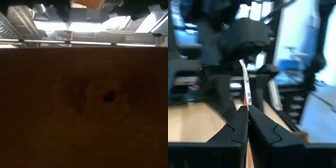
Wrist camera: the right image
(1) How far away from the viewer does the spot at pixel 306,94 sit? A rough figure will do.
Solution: Roughly 73 centimeters.
